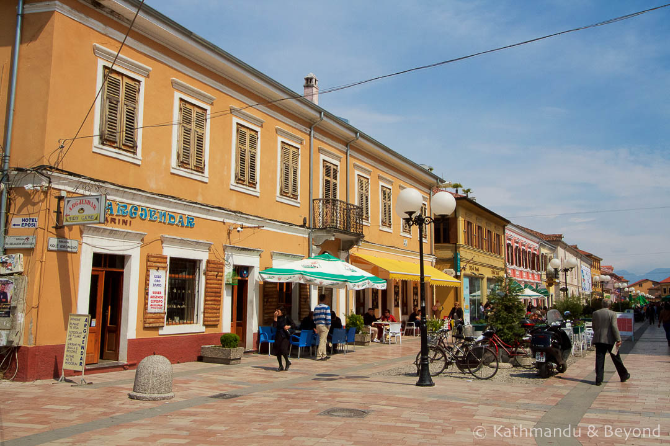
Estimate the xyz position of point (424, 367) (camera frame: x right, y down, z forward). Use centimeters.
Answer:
(171, 276, 1048)

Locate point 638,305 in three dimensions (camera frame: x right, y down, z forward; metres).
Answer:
(32.70, 8.90, 59.19)

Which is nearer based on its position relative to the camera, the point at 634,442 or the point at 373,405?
the point at 634,442

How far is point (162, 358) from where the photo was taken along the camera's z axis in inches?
350

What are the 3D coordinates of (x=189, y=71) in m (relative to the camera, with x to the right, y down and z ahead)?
(-3.74, -3.91, 14.10)

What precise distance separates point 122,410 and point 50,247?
13.6 feet

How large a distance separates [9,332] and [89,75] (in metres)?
5.36

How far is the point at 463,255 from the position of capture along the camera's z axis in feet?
105

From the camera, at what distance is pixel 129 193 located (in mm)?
12031

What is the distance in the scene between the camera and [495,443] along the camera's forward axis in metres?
6.29

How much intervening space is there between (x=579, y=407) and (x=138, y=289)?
9.16 meters

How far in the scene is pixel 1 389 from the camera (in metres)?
9.29

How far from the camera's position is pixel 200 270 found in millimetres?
14117

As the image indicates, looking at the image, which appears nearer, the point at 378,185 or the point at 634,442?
the point at 634,442

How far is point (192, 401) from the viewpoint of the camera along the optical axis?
28.4 ft

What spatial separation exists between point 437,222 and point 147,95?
23.0m

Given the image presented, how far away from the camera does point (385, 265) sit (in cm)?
2186

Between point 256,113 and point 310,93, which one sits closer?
point 256,113

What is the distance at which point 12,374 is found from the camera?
10.1 meters

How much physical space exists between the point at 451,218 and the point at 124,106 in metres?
23.4

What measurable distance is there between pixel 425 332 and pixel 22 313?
7.64m

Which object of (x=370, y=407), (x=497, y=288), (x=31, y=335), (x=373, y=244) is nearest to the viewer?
(x=370, y=407)

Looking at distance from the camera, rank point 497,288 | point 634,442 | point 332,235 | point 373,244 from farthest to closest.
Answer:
point 373,244, point 332,235, point 497,288, point 634,442
